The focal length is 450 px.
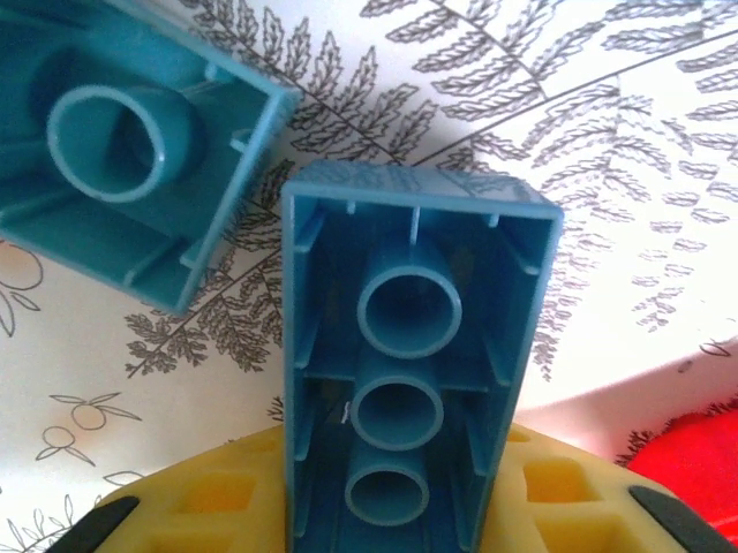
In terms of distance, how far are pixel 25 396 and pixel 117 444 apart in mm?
20

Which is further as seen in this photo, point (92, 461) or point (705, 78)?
point (92, 461)

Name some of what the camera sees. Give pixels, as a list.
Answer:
- blue lego (415, 312)

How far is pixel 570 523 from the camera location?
5.8 centimetres

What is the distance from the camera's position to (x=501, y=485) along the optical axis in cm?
6.5

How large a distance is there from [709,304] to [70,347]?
0.123 meters

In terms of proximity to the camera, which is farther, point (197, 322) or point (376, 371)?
point (197, 322)

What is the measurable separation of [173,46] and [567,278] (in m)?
0.076

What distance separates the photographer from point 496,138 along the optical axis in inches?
2.87

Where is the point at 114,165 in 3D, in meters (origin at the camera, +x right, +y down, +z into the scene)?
(-0.035, -0.015, 0.061)

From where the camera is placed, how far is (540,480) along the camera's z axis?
2.79 inches

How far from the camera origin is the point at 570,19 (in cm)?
6.7

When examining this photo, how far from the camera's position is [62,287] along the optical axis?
3.18 inches

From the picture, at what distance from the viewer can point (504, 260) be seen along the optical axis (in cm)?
6.3

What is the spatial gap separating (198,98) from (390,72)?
2.9 centimetres

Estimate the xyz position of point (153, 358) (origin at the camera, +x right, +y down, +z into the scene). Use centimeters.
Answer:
(-4.3, 1.6, 8.7)

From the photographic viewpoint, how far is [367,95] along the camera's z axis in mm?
70
